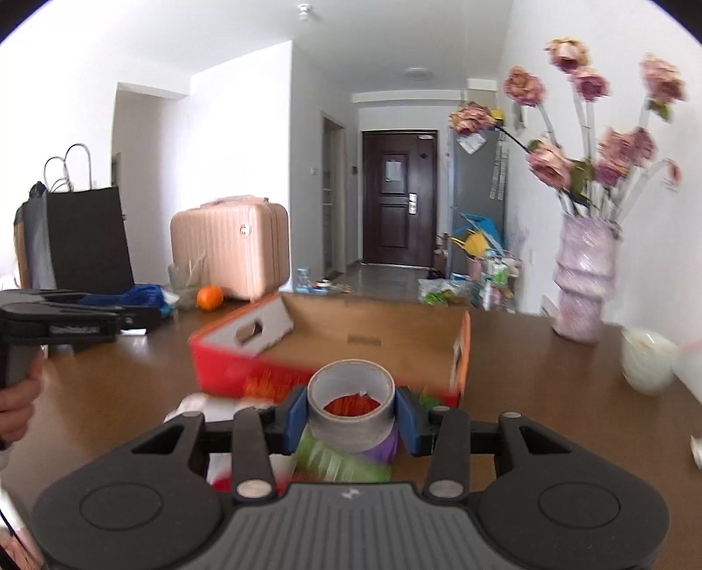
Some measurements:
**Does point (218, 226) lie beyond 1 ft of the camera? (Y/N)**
Y

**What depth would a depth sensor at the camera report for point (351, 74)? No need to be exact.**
about 11 ft

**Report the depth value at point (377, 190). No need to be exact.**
about 15 ft

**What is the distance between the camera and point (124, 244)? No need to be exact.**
about 2 ft

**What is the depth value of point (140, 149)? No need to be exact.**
about 10 ft

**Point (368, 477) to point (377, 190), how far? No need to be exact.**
about 16 ft

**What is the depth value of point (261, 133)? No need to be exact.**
about 9 ft

